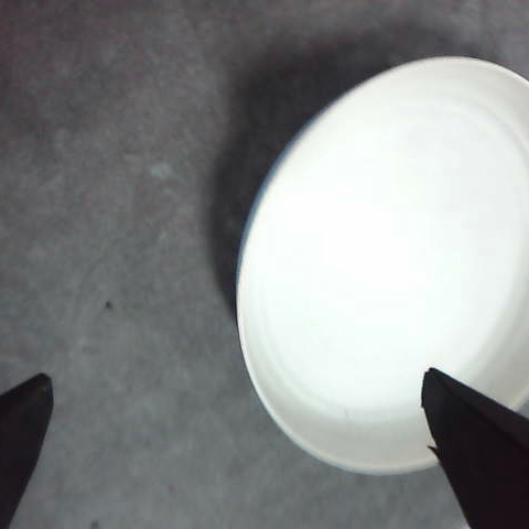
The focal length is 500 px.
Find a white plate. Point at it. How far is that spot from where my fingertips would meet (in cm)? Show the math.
Where the fingertips would meet: pixel (243, 385), depth ≈ 12.3 cm
White plate: pixel (408, 266), depth ≈ 26.8 cm
Ahead = object depth − fingertip depth = 26.8 − 12.3 = 14.5 cm
Right of the fingertips ≈ 8.9 cm
Down from the fingertips ≈ -2.9 cm
Total distance = √(ahead² + right² + down²) = √(14.5² + 8.9² + (-2.9)²) = 17.3 cm
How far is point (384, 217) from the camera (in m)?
0.257
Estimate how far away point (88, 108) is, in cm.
21.8
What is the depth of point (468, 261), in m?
0.278
